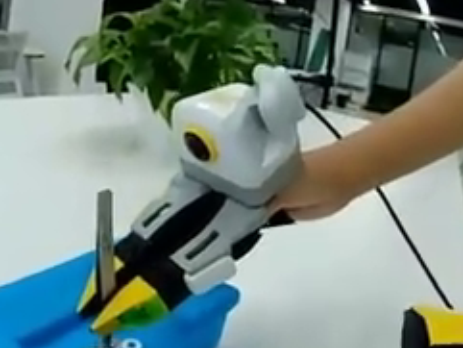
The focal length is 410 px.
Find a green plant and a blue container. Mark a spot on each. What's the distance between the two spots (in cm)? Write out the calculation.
Green plant: at (181, 49), depth ≈ 67.1 cm
Blue container: at (35, 337), depth ≈ 26.5 cm
Offset across the image ≈ 31.4 cm
Depth offset = 67.1 - 26.5 = 40.6 cm
Distance = √(offset across the image² + depth offset²) = √(31.4² + 40.6²) = 51.3 cm
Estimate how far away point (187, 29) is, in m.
0.700
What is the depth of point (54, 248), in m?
0.404
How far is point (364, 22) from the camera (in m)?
5.225
